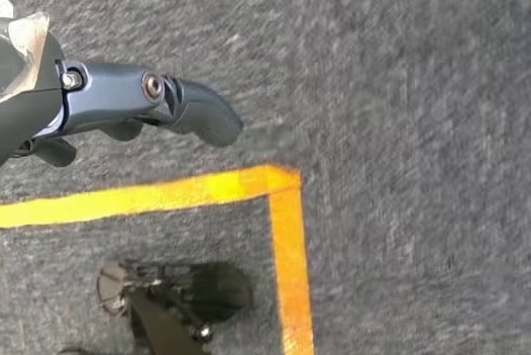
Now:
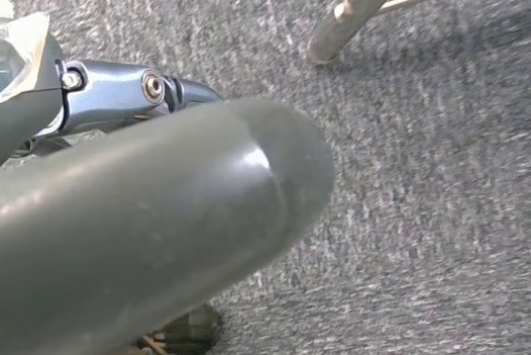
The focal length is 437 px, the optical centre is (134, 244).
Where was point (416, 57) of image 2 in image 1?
out of view
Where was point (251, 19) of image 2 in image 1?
out of view
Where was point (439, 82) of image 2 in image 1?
out of view
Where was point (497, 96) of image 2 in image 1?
out of view
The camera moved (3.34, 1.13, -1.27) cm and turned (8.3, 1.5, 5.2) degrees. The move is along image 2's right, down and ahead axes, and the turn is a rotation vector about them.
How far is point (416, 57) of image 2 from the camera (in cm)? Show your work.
Match in image 1: out of view, so can't triangulate
Depth by eye ≈ 21.0 cm
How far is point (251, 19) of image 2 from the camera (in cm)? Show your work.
Match in image 1: out of view, so can't triangulate
Depth by eye ≈ 21.6 cm
